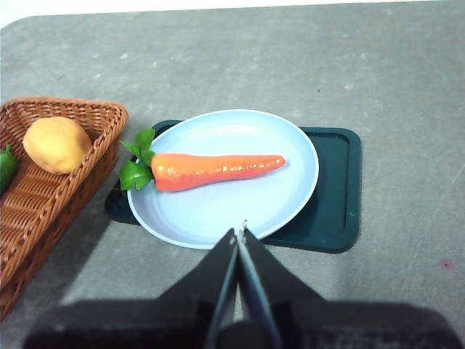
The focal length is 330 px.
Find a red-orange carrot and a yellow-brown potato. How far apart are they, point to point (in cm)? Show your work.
Red-orange carrot: pixel (214, 169), depth ≈ 33.5 cm
Yellow-brown potato: pixel (57, 144), depth ≈ 34.9 cm
Offset across the image ≈ 16.9 cm
Depth offset = 34.9 - 33.5 = 1.4 cm
Distance = √(offset across the image² + depth offset²) = √(16.9² + 1.4²) = 17.0 cm
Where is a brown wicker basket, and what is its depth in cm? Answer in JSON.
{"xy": [43, 211], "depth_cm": 29.0}
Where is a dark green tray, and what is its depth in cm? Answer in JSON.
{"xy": [338, 197], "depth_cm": 33.0}
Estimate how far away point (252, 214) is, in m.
0.324
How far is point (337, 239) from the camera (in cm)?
29.5
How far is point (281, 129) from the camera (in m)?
0.375
